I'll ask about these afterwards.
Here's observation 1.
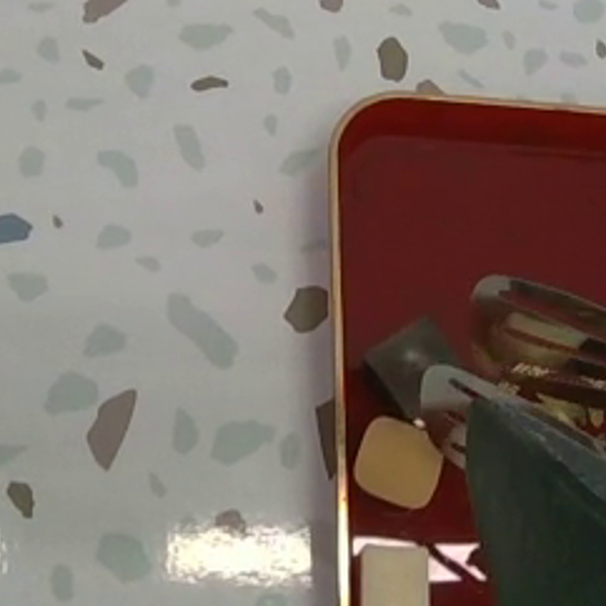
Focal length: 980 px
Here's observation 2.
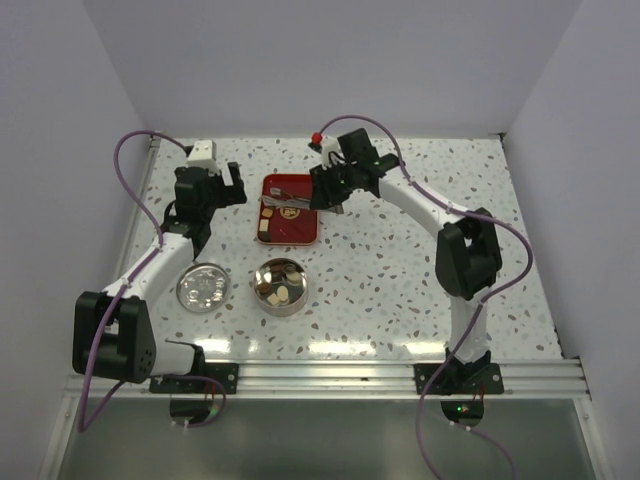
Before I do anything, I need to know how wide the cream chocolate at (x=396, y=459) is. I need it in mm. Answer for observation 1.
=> It measures about 28mm.
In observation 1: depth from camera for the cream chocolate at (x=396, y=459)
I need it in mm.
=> Its depth is about 317mm.
